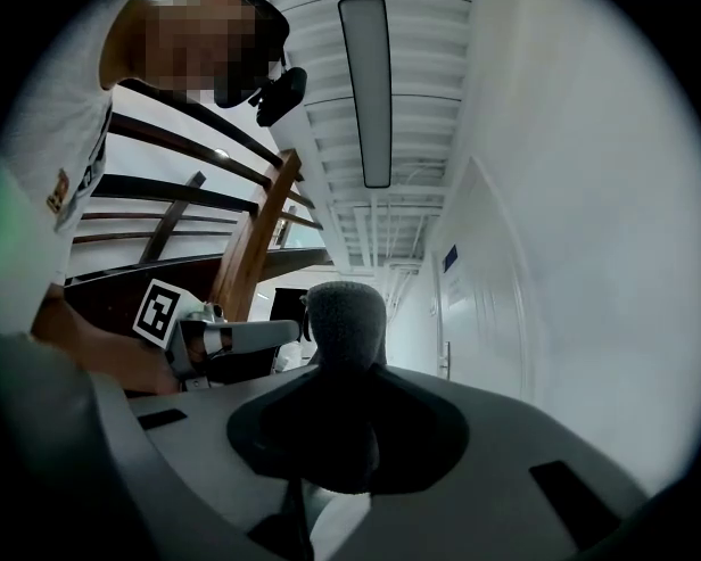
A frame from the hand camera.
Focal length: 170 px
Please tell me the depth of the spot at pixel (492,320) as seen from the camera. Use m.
I'd say 0.708 meters.
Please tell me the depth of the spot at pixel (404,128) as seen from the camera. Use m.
I'd say 1.074 meters.
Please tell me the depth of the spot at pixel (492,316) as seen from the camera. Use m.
I'd say 0.712 meters.
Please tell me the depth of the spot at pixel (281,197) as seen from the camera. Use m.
I'd say 0.995 meters.
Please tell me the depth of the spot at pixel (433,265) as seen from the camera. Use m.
I'd say 1.721 meters.
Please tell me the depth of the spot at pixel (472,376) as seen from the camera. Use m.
I'd say 0.805 meters.
